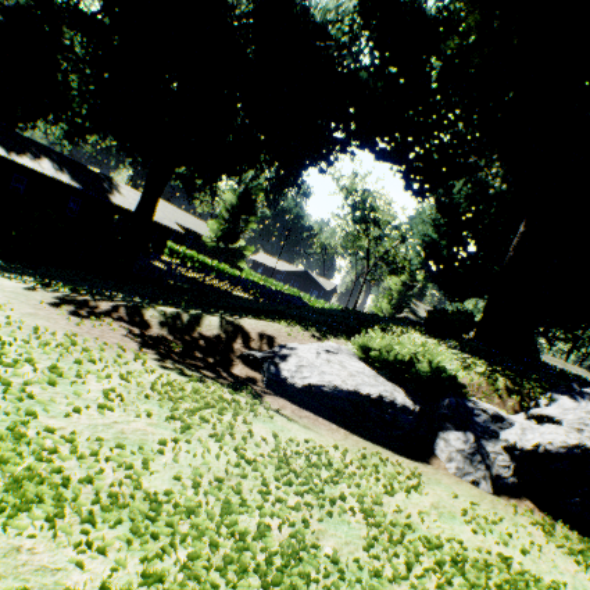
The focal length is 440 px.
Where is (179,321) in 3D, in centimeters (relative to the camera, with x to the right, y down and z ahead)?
(-296, 76, 1158)

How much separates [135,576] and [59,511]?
855mm

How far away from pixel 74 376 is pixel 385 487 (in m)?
4.84

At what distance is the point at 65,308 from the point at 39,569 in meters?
7.74

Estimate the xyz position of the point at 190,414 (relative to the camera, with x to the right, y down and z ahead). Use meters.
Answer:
(-1.53, 1.79, 6.42)

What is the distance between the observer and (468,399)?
415 inches

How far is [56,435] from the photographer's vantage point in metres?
4.60

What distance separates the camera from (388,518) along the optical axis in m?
5.58

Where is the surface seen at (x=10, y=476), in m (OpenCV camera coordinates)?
(-2.37, 1.53, 3.60)

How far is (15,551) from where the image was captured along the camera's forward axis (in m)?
2.89

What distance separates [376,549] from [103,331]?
698 cm

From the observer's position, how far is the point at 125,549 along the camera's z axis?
3302mm

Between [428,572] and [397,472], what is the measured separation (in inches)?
114

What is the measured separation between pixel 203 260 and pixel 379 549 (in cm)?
5166

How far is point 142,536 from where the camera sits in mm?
3493

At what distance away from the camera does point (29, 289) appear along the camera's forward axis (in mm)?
10189

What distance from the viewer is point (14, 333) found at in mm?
6898

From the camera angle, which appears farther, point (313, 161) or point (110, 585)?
point (313, 161)

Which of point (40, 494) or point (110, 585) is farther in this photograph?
point (40, 494)

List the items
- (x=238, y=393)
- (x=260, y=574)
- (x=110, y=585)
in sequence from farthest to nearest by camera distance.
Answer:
(x=238, y=393) > (x=260, y=574) > (x=110, y=585)

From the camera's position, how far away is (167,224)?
164 ft

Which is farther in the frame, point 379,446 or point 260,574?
point 379,446

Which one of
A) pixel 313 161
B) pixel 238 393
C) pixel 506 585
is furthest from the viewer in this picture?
pixel 313 161
